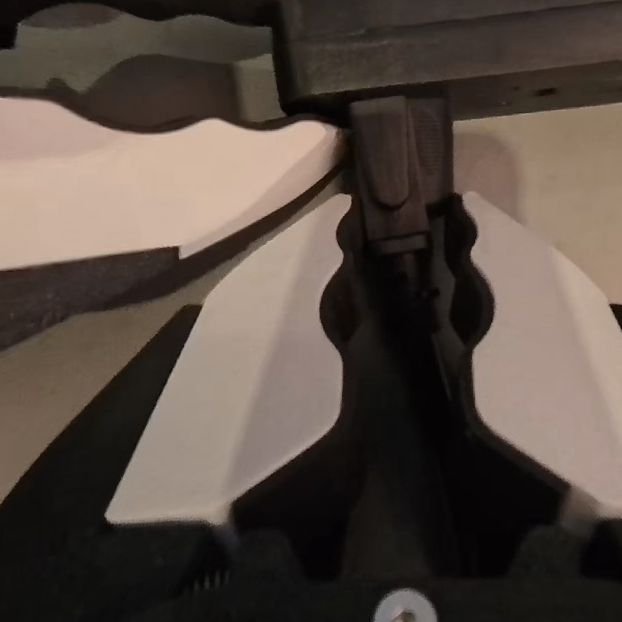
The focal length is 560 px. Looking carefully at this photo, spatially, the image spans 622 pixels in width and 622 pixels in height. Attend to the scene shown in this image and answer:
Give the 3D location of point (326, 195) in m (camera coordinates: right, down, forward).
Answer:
(0.005, -0.032, 0.148)

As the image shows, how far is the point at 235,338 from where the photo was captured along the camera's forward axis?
3.67 inches

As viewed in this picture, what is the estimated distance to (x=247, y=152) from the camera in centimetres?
11.2

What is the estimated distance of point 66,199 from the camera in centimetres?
9.6

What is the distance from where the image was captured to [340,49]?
10.9 centimetres

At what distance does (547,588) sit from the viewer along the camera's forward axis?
0.175ft

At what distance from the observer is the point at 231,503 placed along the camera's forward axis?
0.232 feet

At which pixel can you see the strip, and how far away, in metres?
[540, 35], 0.101 metres

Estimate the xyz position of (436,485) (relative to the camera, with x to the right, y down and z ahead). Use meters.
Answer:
(0.032, 0.041, 0.137)

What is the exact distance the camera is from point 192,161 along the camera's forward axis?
10.6 cm

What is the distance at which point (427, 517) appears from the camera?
0.450 feet
